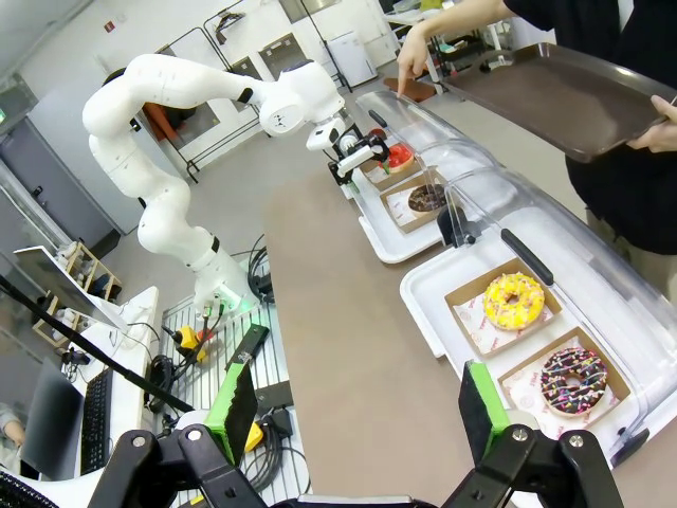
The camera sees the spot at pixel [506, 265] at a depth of 0.59 m.
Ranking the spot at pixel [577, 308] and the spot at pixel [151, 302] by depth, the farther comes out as the spot at pixel [151, 302].
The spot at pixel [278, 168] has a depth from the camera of 3.29 m.
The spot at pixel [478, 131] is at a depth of 2.46 m.
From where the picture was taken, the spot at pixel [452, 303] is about 0.61 m away.
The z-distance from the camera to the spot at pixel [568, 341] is 0.46 m.
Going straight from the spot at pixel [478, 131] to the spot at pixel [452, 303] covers 2.24 m.
